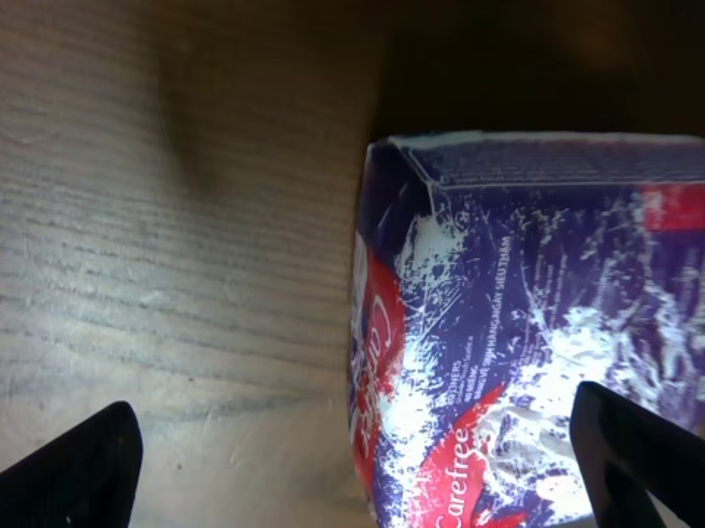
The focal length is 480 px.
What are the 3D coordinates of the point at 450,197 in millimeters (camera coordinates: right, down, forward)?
(23, -16, 115)

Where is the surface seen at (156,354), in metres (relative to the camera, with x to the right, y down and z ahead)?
(-0.068, 0.031, 0.164)

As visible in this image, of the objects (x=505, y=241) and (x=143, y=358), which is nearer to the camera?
(x=505, y=241)

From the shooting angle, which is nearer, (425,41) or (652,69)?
(425,41)

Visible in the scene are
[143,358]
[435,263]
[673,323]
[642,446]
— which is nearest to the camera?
[642,446]

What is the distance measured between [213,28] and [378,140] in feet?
0.197

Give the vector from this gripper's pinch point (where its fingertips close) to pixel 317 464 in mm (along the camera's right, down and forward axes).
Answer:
(-12, 50, 105)

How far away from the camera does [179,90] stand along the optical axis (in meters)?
0.138

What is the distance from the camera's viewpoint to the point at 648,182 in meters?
0.128

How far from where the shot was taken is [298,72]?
14.5 centimetres

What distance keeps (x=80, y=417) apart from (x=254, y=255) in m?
0.084

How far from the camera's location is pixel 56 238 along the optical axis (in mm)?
143

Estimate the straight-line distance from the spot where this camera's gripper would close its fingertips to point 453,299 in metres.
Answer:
0.045

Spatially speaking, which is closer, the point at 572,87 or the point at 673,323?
the point at 673,323

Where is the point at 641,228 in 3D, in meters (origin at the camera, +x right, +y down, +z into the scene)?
(0.076, -0.010, 0.127)

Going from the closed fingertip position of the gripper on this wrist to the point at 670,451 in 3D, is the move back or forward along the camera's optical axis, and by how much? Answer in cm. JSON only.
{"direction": "back", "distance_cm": 2.6}

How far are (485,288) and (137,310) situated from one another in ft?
0.366

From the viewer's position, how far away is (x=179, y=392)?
0.171 metres

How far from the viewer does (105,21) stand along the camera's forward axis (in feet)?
0.418

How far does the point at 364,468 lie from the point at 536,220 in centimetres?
9.4

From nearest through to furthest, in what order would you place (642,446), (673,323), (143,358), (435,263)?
(642,446) → (435,263) → (673,323) → (143,358)

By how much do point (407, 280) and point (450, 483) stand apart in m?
0.068

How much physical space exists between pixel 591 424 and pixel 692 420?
0.091m

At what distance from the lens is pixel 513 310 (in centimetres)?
12.5

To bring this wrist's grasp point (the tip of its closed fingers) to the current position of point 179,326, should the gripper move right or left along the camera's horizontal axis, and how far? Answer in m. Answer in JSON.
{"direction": "left", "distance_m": 0.057}

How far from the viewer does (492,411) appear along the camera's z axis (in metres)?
0.136

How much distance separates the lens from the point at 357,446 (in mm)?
164
